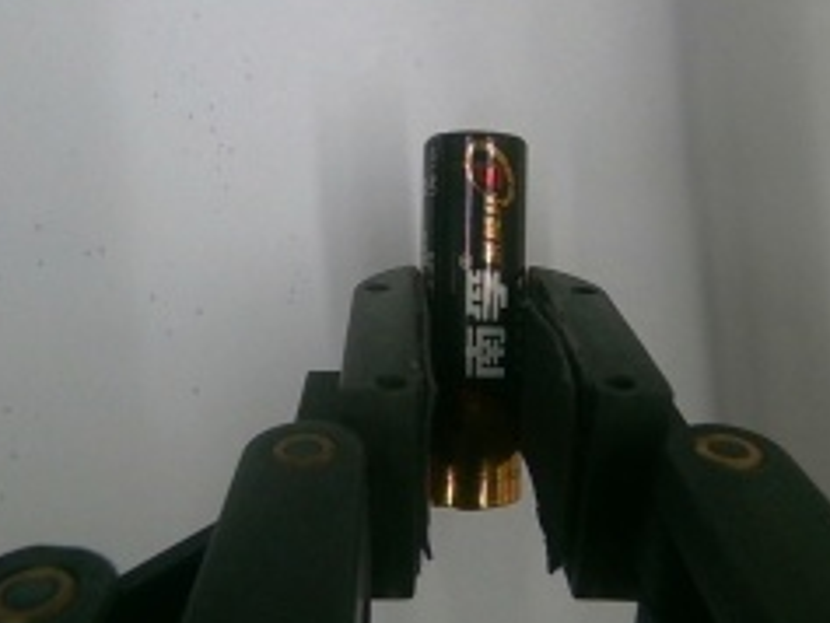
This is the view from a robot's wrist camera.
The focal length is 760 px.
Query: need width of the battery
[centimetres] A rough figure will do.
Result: About 1 cm
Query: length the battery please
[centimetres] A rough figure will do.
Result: About 5 cm
